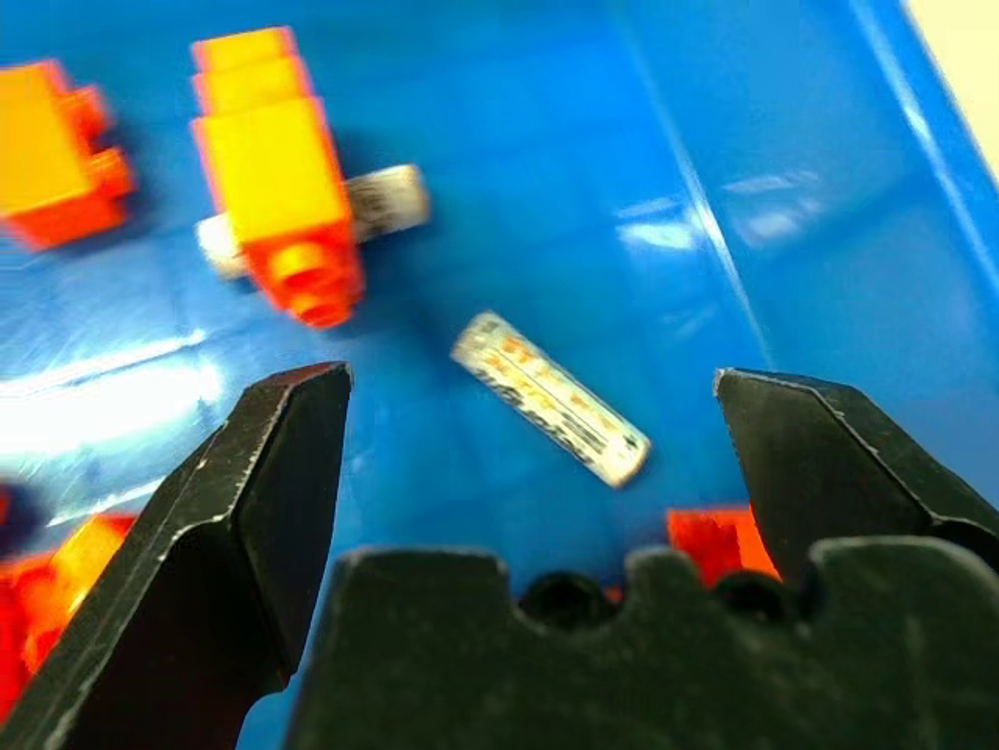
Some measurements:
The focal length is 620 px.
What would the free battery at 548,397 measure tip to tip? Roughly 0.050 m at its longest.
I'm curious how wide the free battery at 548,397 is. It's about 0.014 m across.
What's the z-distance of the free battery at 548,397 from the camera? Depth: 0.134 m.
